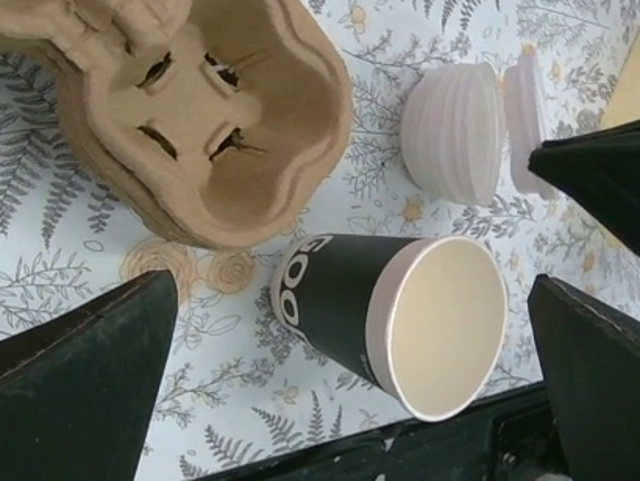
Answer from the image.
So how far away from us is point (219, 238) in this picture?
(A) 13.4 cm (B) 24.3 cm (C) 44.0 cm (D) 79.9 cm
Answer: B
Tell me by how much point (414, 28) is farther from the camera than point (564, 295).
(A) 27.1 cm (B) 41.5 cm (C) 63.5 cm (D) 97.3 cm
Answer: A
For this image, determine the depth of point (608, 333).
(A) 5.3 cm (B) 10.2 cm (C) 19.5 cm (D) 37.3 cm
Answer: B
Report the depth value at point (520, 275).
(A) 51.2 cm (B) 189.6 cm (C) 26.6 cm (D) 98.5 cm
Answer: A
